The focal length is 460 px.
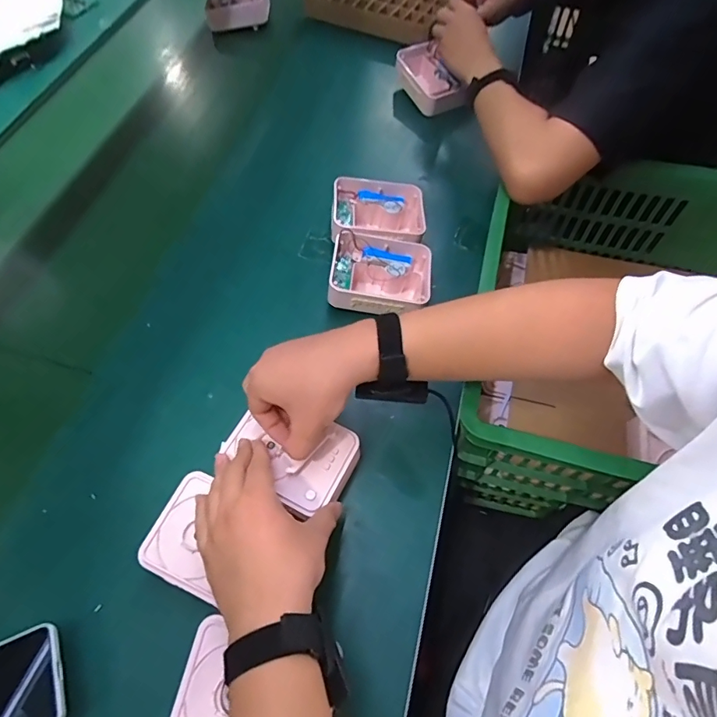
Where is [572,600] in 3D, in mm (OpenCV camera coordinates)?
(187, 212, 406)

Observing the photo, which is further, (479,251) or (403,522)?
(479,251)

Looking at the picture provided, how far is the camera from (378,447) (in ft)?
1.75

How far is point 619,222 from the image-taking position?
28.67 inches

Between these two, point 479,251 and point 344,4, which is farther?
point 344,4

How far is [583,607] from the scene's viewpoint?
38.4 cm

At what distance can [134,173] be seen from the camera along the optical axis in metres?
0.79

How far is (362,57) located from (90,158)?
1.802 feet

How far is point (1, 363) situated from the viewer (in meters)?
0.59

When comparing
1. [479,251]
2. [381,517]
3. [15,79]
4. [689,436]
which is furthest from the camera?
[15,79]

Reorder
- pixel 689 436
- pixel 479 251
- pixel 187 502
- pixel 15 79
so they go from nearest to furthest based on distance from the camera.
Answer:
pixel 689 436 < pixel 187 502 < pixel 479 251 < pixel 15 79

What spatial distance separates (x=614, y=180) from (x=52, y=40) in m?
1.04

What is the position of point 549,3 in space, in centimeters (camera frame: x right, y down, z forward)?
(39.9, -73.9, 96.6)

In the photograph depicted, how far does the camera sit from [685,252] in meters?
0.74

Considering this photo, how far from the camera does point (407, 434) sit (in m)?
0.54

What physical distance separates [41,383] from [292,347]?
0.39m

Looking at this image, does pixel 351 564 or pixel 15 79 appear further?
pixel 15 79

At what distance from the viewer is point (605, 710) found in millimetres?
302

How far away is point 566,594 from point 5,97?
3.881 feet

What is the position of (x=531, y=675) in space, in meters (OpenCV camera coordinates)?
(0.145, 0.266, 0.390)

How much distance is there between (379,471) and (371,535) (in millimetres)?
70

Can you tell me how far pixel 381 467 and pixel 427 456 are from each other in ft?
0.17

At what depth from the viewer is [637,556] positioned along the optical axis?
0.31m
